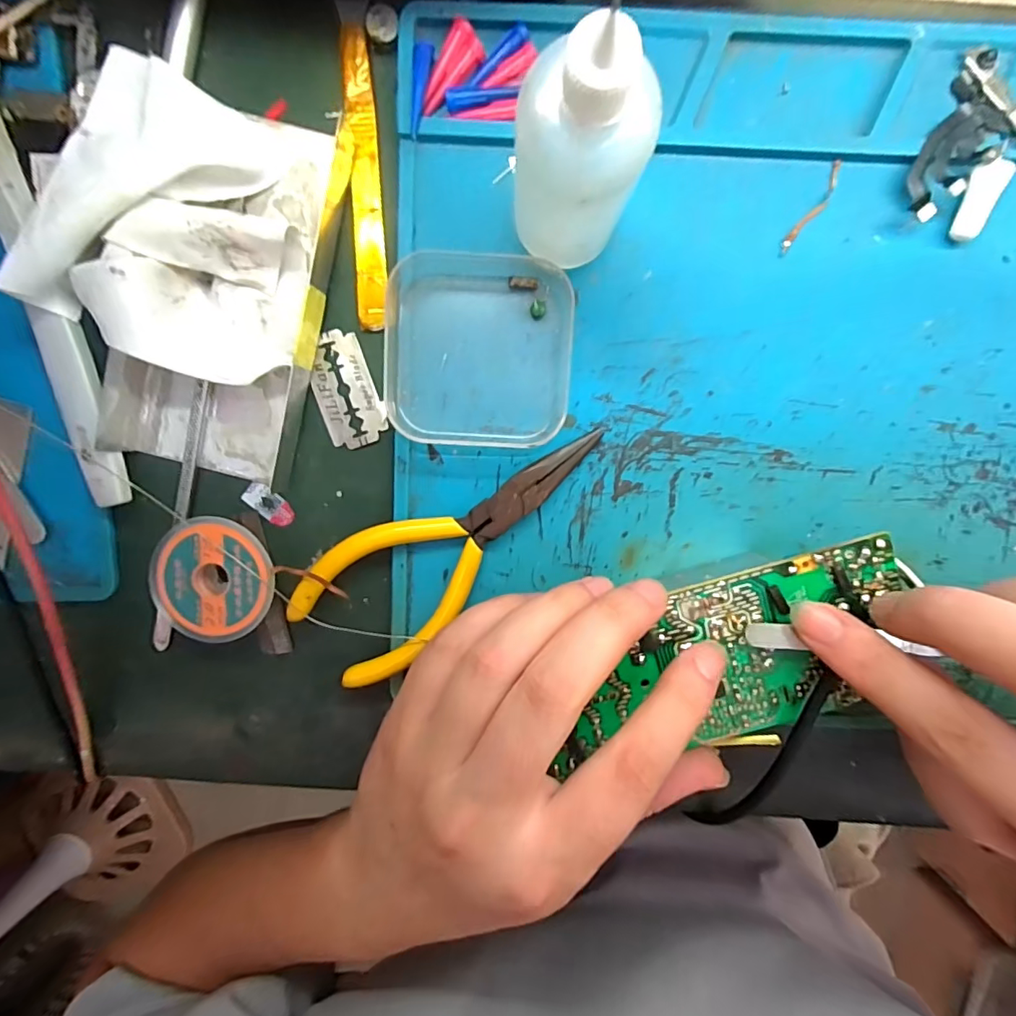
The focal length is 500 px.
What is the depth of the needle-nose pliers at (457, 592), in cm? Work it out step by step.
Opposite edges: (598, 428), (346, 687)
True size parallel to the image plane ≈ 13.4 cm
Size in pixels = √((598 − 346)² + (687 − 428)²) = 361 px
Distance from the camera = focal length × true size ÷ size in pixels = 500 × 13.4 ÷ 361 = 18.6 cm
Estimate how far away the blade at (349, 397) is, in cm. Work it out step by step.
Opposite edges: (322, 334), (367, 446)
True size parallel to the image plane ≈ 4.5 cm
Size in pixels = √((367 − 322)² + (446 − 334)²) = 121 px
Distance from the camera = focal length × true size ÷ size in pixels = 500 × 4.5 ÷ 121 = 18.6 cm
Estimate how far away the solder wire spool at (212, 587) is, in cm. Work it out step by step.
Opposite edges: (212, 516), (212, 643)
True size parallel to the image plane ≈ 4.8 cm
Size in pixels = 643 − 516 = 127 px
Distance from the camera = focal length × true size ÷ size in pixels = 500 × 4.8 ÷ 127 = 18.9 cm
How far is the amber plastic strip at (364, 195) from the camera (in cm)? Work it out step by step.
Opposite edges: (354, 22), (375, 333)
True size parallel to the image plane ≈ 10.8 cm
Size in pixels = √((375 − 354)² + (333 − 22)²) = 312 px
Distance from the camera = focal length × true size ÷ size in pixels = 500 × 10.8 ÷ 312 = 17.3 cm
